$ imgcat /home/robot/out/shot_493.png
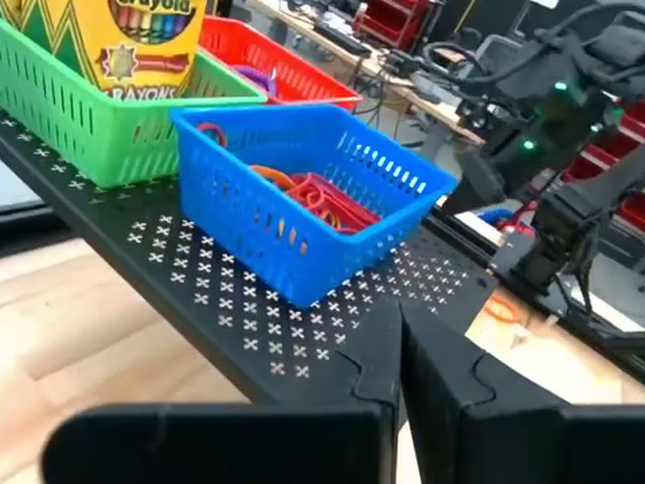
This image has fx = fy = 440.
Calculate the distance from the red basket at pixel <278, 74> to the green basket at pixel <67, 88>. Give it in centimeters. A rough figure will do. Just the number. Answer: 22
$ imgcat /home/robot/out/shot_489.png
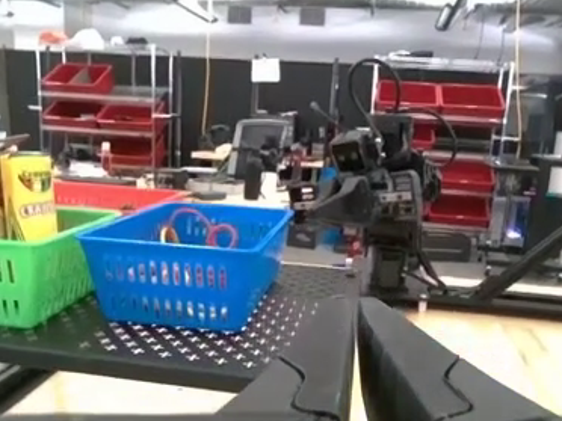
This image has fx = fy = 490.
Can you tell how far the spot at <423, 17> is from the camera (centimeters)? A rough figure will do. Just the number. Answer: 465
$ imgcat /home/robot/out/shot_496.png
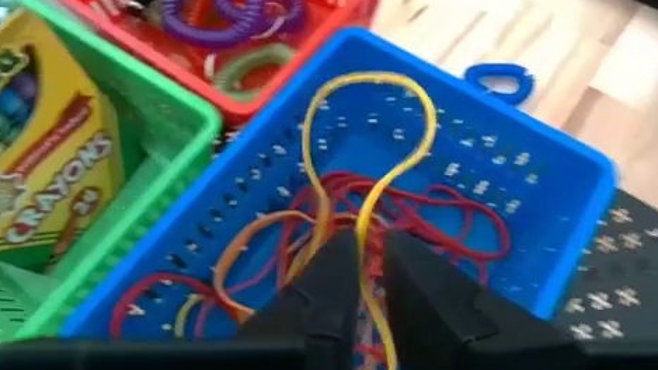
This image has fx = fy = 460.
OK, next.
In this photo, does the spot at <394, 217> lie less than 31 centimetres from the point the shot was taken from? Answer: Yes.
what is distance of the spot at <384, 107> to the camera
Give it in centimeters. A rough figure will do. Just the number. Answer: 20
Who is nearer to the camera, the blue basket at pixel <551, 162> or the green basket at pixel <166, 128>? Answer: blue basket
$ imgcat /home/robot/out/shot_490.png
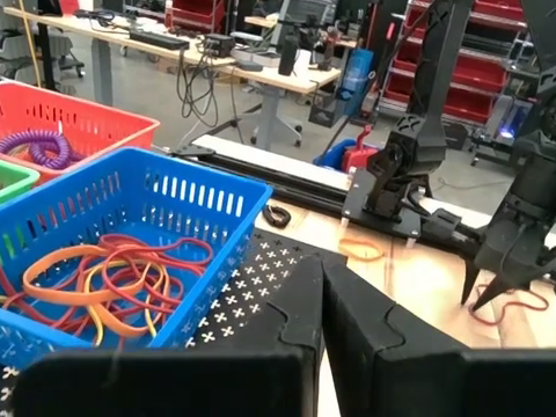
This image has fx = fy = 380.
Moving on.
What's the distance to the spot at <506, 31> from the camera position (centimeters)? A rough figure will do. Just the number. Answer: 352
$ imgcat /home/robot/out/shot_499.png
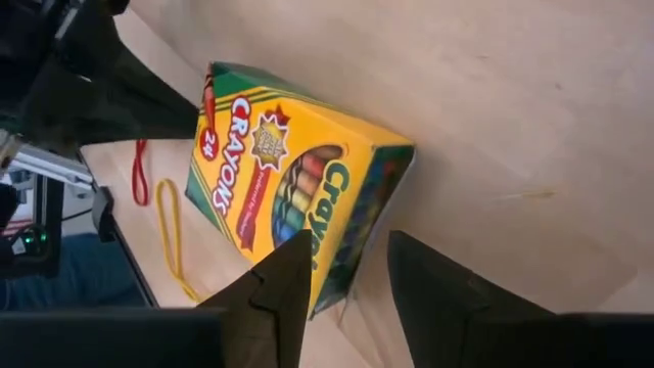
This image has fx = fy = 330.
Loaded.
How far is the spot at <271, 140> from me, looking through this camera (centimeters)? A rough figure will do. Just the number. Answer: 12
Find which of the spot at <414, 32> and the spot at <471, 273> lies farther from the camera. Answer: spot at <414, 32>
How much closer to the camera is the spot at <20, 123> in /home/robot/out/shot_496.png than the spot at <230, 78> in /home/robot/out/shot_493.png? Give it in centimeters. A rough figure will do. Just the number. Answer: 14
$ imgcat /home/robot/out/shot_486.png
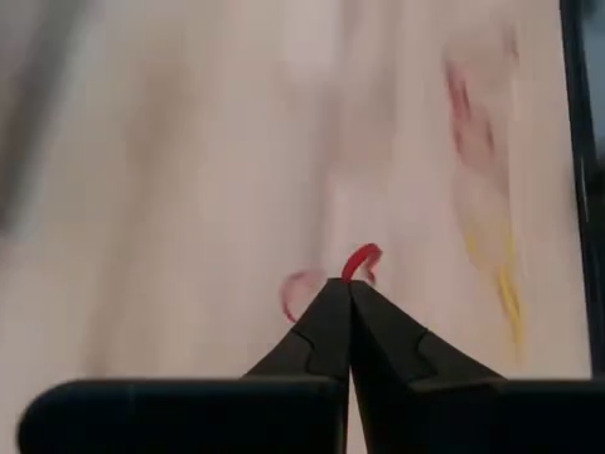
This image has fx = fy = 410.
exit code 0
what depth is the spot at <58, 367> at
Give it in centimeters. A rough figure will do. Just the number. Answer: 24
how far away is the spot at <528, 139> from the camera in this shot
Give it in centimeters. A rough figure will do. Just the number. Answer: 31
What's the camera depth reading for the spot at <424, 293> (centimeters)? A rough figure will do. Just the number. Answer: 27
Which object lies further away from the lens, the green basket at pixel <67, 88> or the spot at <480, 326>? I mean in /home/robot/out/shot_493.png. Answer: spot at <480, 326>
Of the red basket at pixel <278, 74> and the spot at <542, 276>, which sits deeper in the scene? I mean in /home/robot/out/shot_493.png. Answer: spot at <542, 276>
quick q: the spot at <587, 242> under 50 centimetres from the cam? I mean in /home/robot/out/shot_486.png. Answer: Yes.
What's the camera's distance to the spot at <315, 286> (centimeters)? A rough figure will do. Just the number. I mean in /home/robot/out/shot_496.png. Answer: 7
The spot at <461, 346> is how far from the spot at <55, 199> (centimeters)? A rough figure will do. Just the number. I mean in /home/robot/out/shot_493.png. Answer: 22
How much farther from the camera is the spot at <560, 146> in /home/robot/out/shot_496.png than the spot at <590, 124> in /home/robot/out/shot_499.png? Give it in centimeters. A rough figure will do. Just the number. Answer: 7
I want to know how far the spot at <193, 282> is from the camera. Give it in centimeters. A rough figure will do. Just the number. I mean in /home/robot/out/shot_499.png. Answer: 23
